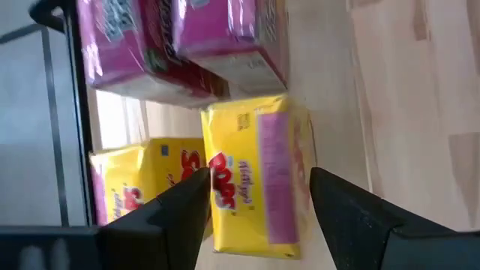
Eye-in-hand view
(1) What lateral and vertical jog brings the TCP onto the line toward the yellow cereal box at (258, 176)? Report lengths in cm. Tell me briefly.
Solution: Translate 0.3 centimeters to the left and 0.5 centimeters up.
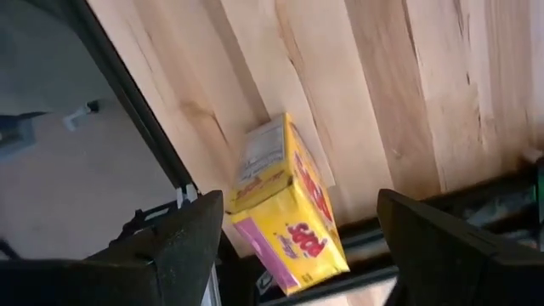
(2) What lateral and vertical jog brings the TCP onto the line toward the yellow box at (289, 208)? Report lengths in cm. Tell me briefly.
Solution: Translate 0.5 centimeters to the left and 1.9 centimeters down.
